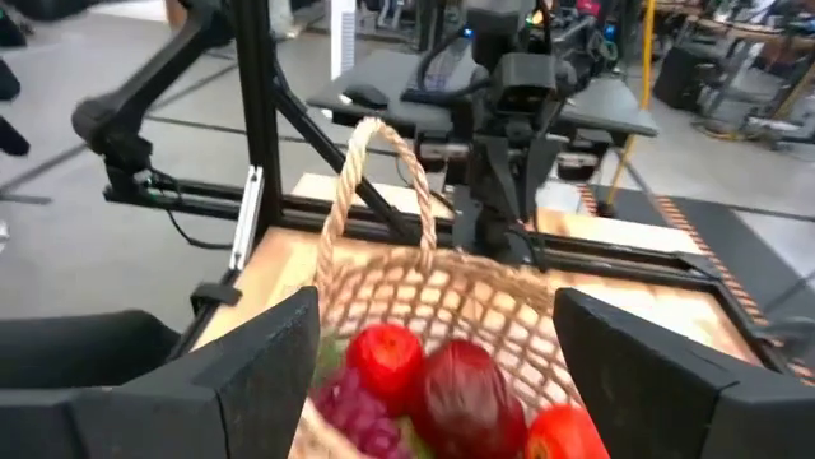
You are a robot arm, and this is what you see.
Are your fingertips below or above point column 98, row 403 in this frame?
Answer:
In the frame, the fingertips are above point column 98, row 403.
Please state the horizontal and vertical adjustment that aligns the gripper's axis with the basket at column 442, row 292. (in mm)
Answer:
Aligning the claw with the basket at column 442, row 292 in the gripper's frame takes 23 millimetres right and 137 millimetres down.
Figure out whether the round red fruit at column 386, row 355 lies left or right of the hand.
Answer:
To center on the round red fruit at column 386, row 355, the arm must translate left.
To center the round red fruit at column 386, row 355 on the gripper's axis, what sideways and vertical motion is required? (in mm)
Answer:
The alignment correction needed for the round red fruit at column 386, row 355 in the gripper frame is 28 millimetres left and 162 millimetres down.
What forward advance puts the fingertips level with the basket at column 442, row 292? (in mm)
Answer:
To be level with the basket at column 442, row 292, the gripper must still advance 256 millimetres.
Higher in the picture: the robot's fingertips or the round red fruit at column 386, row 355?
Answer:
The robot's fingertips are higher in the picture.
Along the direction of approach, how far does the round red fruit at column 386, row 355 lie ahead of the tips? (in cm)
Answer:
Only counting the approach direction, the round red fruit at column 386, row 355 is forward of the fingertip plane by 19 centimetres.
